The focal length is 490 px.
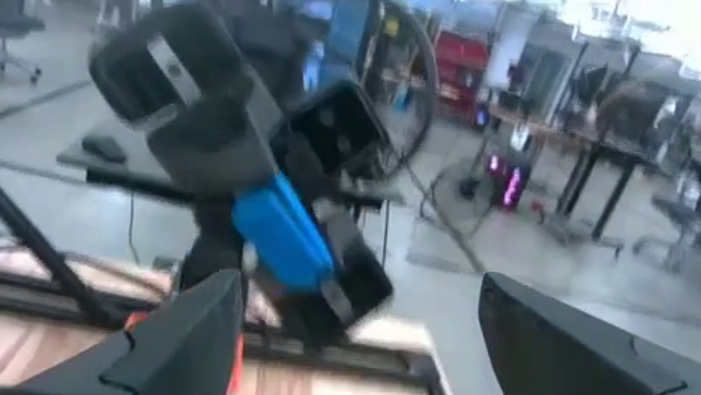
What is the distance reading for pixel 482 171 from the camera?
441.1 centimetres

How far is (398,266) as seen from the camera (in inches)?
126.26

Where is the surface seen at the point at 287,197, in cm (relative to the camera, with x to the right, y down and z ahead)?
(-2.2, 0.0, 16.5)

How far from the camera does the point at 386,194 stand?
1182mm

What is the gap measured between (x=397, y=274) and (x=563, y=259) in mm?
1933

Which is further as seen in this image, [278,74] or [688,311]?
[688,311]

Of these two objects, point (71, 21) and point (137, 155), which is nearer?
point (137, 155)

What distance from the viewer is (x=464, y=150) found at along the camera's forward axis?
4986 mm

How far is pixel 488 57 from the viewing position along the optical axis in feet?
15.795

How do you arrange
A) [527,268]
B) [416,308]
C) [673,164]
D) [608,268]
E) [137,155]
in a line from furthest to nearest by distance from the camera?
[673,164] → [608,268] → [527,268] → [416,308] → [137,155]

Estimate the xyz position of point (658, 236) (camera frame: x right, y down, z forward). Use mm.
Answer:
(3069, 395, 5079)

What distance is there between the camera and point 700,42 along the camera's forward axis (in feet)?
15.206

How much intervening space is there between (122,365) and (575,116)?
5251mm

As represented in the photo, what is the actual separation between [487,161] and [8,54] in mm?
4608

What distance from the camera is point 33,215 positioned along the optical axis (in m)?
2.423

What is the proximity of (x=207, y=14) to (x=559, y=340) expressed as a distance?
0.199 metres

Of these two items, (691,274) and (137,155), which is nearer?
(137,155)

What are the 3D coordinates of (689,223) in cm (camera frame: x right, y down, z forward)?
(321.5, 24.7, 484.7)

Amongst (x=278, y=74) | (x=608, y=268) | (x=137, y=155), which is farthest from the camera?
(x=608, y=268)

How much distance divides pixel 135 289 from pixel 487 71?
181.76 inches

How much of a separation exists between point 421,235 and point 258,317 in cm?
315.7

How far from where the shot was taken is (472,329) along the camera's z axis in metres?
2.724

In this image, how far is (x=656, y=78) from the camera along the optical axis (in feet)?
15.497
